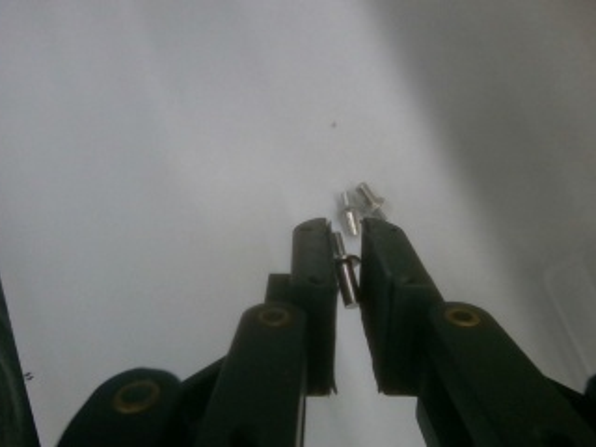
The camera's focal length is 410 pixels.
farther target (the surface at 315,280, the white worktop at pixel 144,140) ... white worktop at pixel 144,140
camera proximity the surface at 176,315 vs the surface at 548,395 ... surface at 548,395
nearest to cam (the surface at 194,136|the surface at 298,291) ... surface at 298,291
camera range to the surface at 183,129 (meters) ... 0.166
